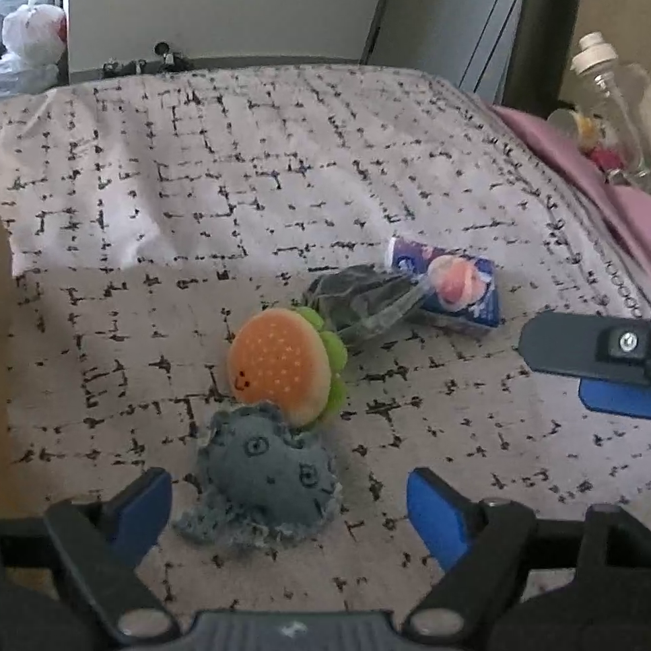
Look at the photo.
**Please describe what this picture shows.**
A gripper with blue pads is positioned over a pale fabric surface with dark markings, on which lie a burger-shaped toy, a grey-blue stitched fabric toy, a dark crumpled plastic item and a blue and purple packet.

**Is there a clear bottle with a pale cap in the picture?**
Yes, there is.

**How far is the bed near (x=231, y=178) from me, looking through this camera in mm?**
roughly 343 millimetres

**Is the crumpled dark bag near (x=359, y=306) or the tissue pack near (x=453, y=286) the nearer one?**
the crumpled dark bag

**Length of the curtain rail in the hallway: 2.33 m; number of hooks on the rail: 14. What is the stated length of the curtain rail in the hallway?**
The stated length of the curtain rail is 2.33 m.

